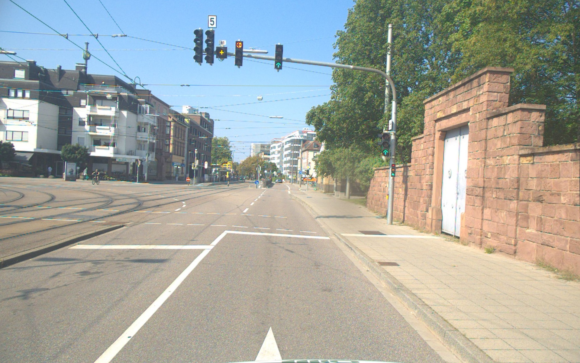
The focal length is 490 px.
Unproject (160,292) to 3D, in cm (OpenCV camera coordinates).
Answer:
(-176, 142, 640)

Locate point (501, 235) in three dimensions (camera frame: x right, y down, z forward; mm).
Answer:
(4256, 1113, 10056)

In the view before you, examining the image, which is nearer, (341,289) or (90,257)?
(341,289)

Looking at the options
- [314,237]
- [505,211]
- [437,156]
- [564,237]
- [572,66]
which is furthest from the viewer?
[572,66]

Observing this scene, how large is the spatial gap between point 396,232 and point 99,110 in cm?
6562

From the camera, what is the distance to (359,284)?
283 inches

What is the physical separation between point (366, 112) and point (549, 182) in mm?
22972

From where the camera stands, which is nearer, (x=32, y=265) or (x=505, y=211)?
(x=32, y=265)

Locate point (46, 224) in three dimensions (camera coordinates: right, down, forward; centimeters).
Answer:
(-700, 124, 1379)

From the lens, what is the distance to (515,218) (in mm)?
9483

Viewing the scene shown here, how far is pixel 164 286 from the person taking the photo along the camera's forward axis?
6738mm

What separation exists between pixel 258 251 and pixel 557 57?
12.1 metres

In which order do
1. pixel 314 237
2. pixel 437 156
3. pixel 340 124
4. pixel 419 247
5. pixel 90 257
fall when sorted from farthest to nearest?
pixel 340 124, pixel 437 156, pixel 314 237, pixel 419 247, pixel 90 257

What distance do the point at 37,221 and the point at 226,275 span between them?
9768mm

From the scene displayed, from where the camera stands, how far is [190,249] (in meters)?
10.0

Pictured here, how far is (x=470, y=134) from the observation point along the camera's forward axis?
12603 millimetres

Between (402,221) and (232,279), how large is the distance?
12.0 m

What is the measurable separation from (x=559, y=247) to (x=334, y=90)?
25.0m

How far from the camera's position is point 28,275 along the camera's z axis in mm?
7383

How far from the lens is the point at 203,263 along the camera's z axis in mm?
8427

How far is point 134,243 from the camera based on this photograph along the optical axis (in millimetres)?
10702

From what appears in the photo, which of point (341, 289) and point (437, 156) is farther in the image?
point (437, 156)

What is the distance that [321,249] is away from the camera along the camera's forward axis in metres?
11.0
